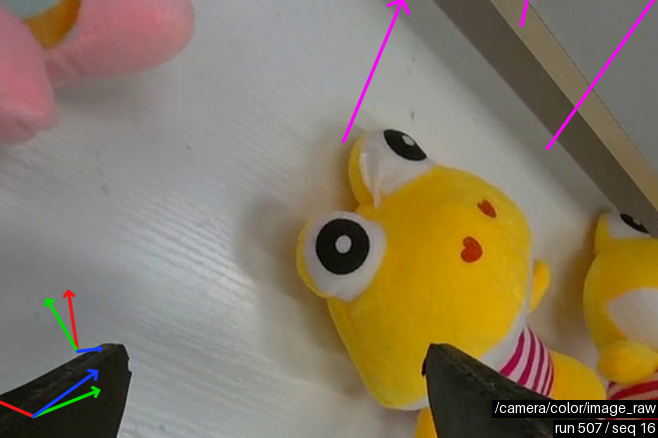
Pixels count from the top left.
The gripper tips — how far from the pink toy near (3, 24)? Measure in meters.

0.105

